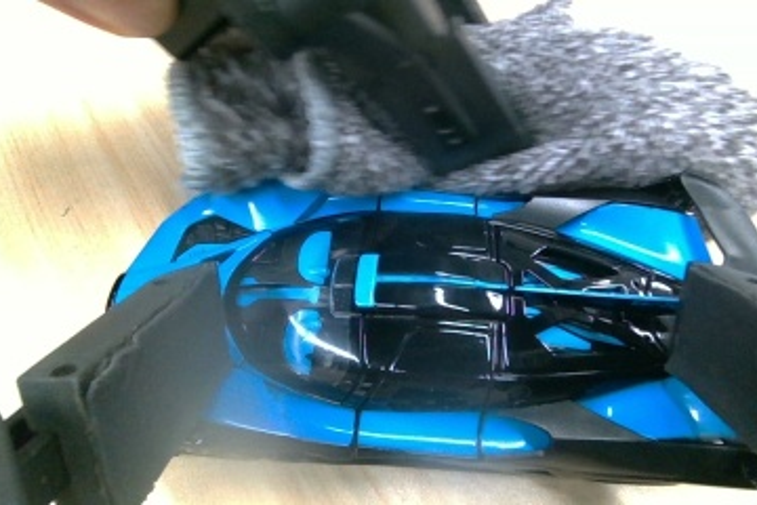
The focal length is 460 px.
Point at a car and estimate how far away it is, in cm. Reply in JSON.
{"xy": [451, 320], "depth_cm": 9.0}
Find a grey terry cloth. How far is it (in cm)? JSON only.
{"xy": [640, 116], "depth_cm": 10.4}
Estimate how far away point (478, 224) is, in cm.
10.3
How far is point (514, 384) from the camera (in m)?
0.087
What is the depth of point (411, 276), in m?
0.092
